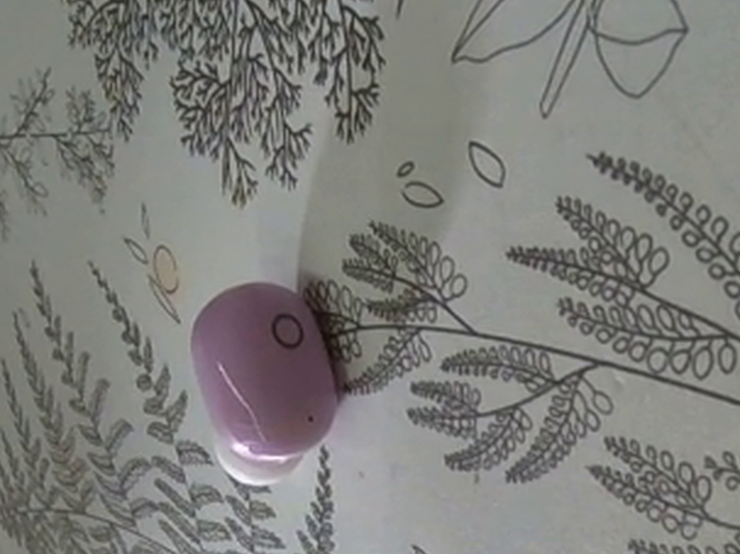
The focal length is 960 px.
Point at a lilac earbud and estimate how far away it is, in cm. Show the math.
Position in the image: (257, 350)
Edges: (205, 397), (330, 365)
Size in pixels = √((330 - 205)² + (397 - 365)²) = 129 px
Physical size ≈ 1.5 cm
Distance = focal length × physical size / size in pixels = 960 × 1.5 / 129 = 11.2 cm
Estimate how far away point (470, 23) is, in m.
0.089
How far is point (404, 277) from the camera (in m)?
0.105
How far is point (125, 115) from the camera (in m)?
0.143
